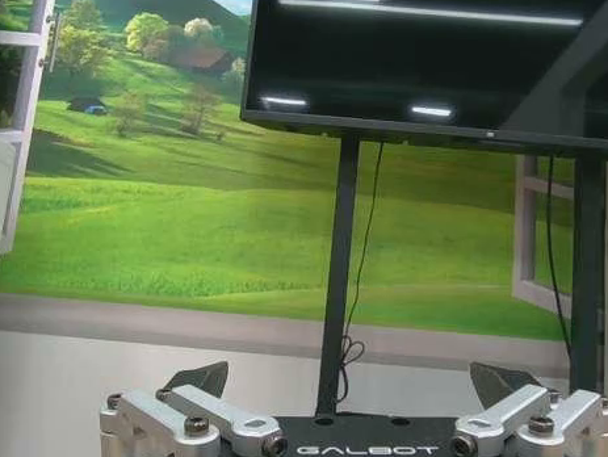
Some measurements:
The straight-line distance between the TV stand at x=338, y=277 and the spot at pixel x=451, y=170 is 40 centimetres.
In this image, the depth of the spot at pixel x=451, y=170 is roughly 122 centimetres.
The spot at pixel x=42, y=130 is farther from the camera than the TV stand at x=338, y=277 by 20 centimetres.
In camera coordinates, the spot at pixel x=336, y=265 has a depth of 106 centimetres.
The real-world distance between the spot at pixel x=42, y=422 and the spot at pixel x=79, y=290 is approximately 30 centimetres.
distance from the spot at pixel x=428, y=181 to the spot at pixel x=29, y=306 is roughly 97 centimetres
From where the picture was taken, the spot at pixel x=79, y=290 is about 119 centimetres away.
